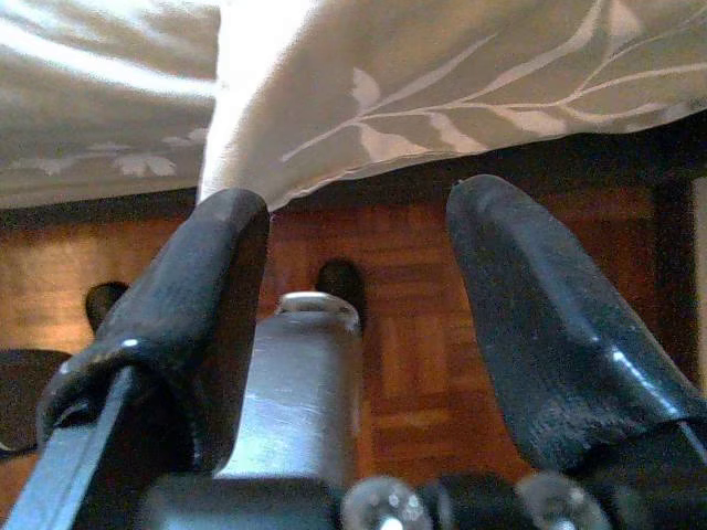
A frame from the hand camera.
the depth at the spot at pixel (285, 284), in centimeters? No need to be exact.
67 centimeters
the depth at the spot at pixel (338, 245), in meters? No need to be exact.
0.67 meters
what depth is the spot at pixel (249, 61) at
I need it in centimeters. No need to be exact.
16 centimeters
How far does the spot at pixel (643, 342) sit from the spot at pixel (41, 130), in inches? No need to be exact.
14 inches
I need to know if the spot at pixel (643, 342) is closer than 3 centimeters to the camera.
no
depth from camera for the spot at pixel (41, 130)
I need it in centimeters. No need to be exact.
30 centimeters
